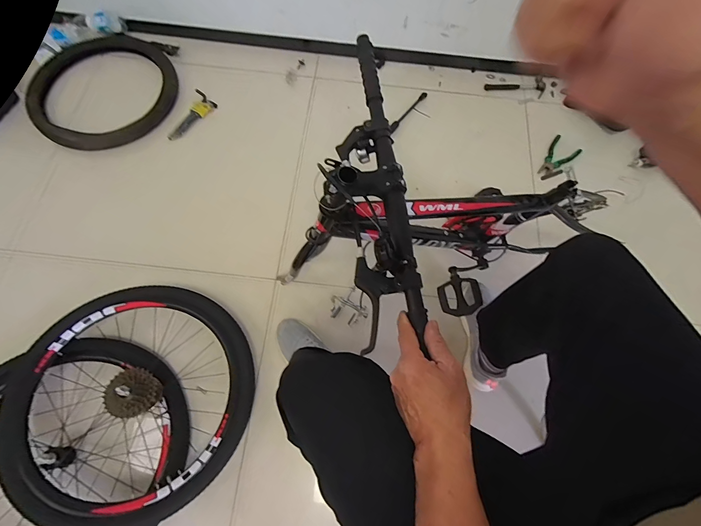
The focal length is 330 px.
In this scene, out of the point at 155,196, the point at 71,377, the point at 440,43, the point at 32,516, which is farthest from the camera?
the point at 440,43

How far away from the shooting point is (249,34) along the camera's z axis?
1.18 metres

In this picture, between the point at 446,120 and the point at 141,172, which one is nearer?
the point at 141,172

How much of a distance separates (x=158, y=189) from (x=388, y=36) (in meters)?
0.94

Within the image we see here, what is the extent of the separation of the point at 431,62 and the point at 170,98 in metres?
0.93

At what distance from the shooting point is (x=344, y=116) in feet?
3.81

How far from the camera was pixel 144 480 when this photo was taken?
0.77 meters

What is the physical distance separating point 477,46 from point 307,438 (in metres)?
1.35

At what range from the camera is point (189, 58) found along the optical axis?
118.1cm

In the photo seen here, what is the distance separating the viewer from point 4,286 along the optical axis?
2.756ft

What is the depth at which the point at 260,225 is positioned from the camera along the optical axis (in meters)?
1.02

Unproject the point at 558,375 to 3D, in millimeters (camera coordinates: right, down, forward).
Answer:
(362, 195, 579)

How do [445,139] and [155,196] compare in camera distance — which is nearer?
[155,196]

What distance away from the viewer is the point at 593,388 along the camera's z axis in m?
0.54

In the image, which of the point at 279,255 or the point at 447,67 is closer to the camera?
the point at 279,255

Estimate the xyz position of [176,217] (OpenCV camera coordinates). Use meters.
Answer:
(-0.529, -0.137, 1.012)

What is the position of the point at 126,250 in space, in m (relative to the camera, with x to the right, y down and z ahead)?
(-0.648, -0.035, 0.965)

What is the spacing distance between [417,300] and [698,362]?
0.37m

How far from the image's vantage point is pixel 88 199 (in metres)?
1.00

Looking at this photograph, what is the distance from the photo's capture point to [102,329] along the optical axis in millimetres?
828

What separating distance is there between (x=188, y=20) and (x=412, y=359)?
4.457ft

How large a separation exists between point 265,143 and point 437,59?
28.19 inches

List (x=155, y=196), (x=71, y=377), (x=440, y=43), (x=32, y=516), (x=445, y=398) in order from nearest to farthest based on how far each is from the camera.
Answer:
(x=445, y=398), (x=32, y=516), (x=71, y=377), (x=155, y=196), (x=440, y=43)
